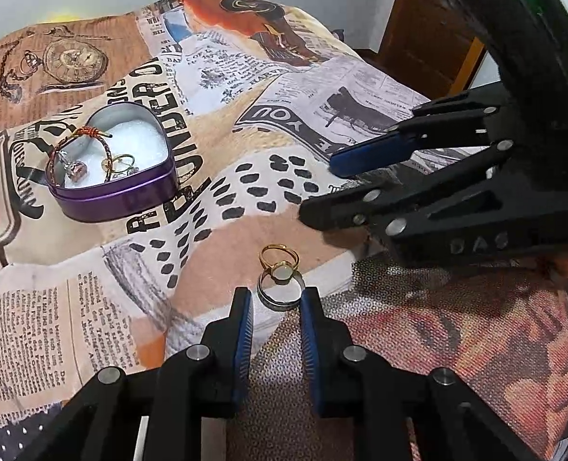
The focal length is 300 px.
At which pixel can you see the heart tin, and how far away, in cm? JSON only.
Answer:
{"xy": [118, 197], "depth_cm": 17.1}

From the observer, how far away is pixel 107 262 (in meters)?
0.159

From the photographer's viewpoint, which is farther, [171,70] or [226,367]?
[171,70]

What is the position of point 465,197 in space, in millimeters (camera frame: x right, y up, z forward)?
(60, 11, 84)

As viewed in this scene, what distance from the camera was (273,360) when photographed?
0.337 feet

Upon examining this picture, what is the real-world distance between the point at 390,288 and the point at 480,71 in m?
1.274

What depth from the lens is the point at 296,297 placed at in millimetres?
124

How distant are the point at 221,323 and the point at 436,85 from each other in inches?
81.50

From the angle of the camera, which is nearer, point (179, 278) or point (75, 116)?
point (179, 278)

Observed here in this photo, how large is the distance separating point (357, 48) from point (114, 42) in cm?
198.7

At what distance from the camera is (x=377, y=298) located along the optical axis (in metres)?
0.124

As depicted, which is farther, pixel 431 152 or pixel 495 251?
pixel 431 152

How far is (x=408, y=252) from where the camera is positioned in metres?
0.093

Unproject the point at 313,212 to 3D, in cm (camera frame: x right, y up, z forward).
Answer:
(1.5, 0.9, 14.9)

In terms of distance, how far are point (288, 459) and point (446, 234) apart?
0.089 m

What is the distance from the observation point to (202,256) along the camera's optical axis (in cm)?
14.0

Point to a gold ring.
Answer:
(277, 256)

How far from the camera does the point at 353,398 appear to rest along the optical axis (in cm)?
6.5

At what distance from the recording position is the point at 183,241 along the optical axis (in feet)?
0.546

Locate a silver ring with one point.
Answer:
[277,293]
